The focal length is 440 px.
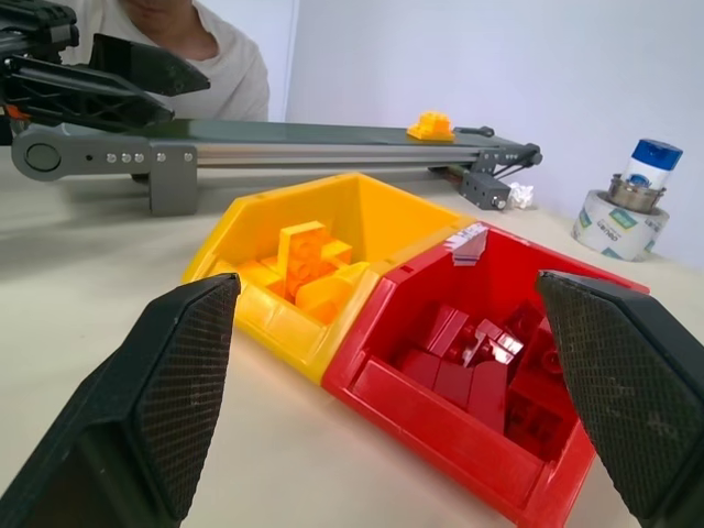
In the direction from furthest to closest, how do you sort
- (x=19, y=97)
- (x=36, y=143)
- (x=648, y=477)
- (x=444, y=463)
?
1. (x=36, y=143)
2. (x=19, y=97)
3. (x=444, y=463)
4. (x=648, y=477)

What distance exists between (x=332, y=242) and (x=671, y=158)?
0.414 metres

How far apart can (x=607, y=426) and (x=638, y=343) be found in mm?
17

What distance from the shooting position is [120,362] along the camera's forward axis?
64mm

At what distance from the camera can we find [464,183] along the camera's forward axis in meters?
0.639

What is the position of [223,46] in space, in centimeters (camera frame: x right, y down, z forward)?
(-22.6, -39.4, 78.3)

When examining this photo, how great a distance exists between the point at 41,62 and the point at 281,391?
0.207 metres

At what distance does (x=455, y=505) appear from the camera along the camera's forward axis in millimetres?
198

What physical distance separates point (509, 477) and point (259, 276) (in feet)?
0.578

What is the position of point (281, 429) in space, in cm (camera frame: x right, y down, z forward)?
(-3.4, 8.4, 21.8)

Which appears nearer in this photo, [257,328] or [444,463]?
[444,463]

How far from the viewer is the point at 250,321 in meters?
0.244

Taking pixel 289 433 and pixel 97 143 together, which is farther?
pixel 97 143

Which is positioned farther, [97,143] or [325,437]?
[97,143]

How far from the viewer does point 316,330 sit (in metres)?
0.228

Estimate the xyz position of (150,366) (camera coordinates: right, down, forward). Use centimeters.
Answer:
(-2.9, 1.5, 6.2)

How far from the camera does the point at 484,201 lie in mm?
603

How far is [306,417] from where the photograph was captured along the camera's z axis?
0.228 m

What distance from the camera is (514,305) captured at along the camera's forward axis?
306 mm

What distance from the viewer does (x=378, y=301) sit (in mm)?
217

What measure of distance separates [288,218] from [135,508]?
0.255 m

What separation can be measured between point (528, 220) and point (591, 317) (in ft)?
1.834

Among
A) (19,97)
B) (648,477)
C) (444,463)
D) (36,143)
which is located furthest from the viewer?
(36,143)
